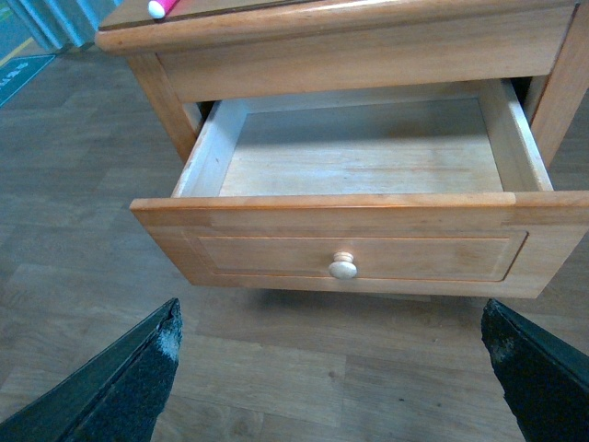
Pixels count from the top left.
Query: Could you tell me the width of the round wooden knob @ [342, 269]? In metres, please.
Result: 0.022 metres
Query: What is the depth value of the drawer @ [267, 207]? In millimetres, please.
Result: 294 millimetres
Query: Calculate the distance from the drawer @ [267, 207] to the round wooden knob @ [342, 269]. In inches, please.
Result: 3.6 inches
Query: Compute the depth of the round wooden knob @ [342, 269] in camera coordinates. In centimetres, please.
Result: 33.0 centimetres
